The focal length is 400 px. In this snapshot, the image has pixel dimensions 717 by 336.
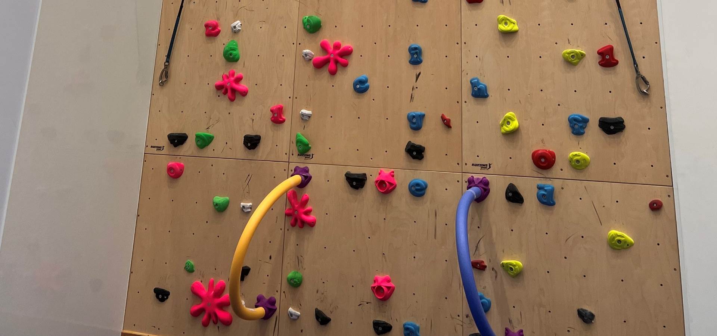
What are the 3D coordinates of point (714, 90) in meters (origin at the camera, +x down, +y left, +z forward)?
(-0.29, -1.32, 1.47)

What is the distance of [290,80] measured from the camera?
1.77 m

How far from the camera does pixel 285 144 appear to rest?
1738mm

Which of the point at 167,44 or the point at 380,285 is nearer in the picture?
the point at 380,285

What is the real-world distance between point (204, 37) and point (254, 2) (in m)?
0.29

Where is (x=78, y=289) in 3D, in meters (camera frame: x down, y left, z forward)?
(0.46, 1.06, 1.50)

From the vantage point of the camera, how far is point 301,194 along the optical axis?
67.3 inches

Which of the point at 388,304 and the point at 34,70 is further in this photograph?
the point at 388,304

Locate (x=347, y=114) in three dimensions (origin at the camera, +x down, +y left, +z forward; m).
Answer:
(-0.23, 0.05, 1.71)

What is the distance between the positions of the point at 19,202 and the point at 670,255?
7.26 feet

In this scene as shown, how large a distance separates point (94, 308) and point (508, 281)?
1.65 metres

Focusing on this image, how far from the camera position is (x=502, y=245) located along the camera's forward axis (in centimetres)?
156

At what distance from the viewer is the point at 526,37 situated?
1638 millimetres

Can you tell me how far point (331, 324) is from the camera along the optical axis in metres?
1.65

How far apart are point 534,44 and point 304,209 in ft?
3.85

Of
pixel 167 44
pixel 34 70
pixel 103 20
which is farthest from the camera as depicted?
pixel 167 44

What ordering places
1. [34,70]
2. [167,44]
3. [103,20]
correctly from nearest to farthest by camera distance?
[34,70] → [103,20] → [167,44]

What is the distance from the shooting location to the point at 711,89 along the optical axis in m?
1.47

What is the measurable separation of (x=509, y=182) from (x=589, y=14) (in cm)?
76

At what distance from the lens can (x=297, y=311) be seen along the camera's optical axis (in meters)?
1.67

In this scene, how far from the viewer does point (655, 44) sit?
154 cm

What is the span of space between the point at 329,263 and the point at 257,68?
93 centimetres

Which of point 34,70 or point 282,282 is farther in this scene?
point 282,282
